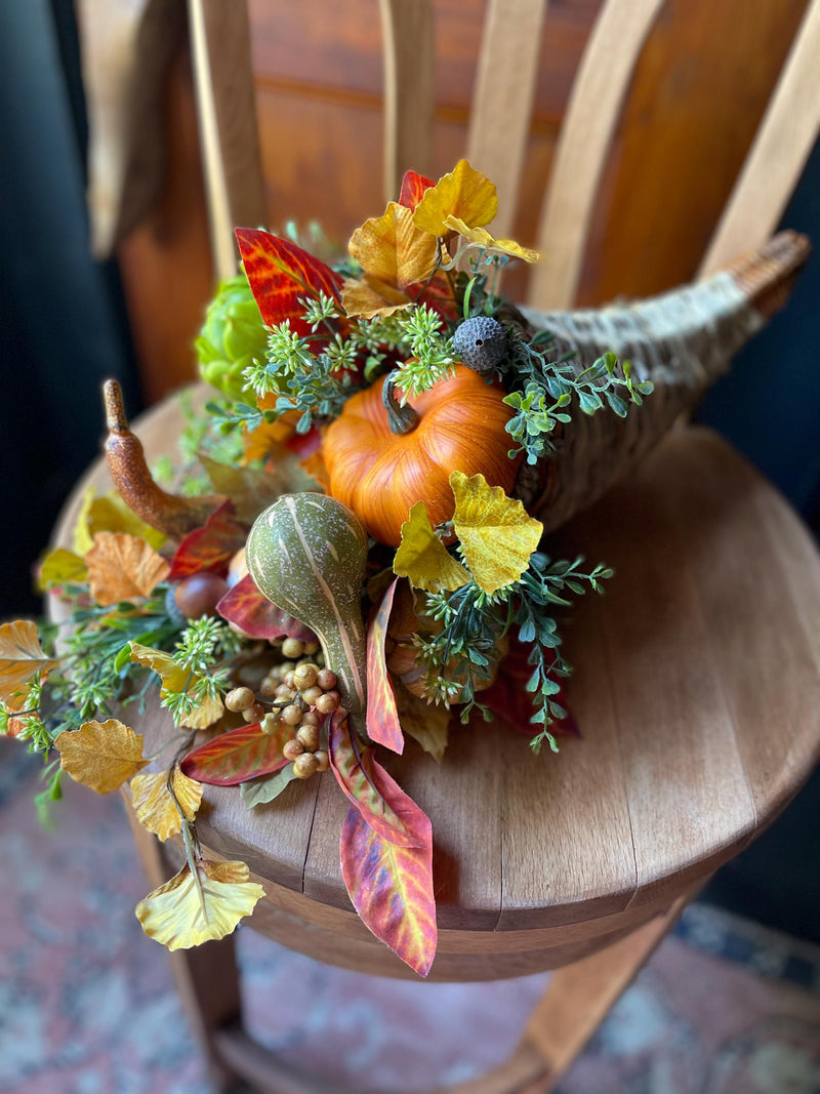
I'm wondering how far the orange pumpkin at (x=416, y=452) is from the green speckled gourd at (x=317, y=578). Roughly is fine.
Taking depth into account, the green speckled gourd at (x=317, y=578) and the orange pumpkin at (x=416, y=452) are 0.08 m apart.

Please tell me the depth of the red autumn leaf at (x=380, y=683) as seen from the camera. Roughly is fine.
The red autumn leaf at (x=380, y=683) has a depth from the camera of 0.49 m.

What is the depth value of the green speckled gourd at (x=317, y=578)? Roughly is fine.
The camera sees the green speckled gourd at (x=317, y=578) at a depth of 0.48 m.

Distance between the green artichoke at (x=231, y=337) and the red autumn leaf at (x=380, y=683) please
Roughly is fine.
Going straight from the green artichoke at (x=231, y=337) to the red autumn leaf at (x=380, y=683) covers 0.20 m.

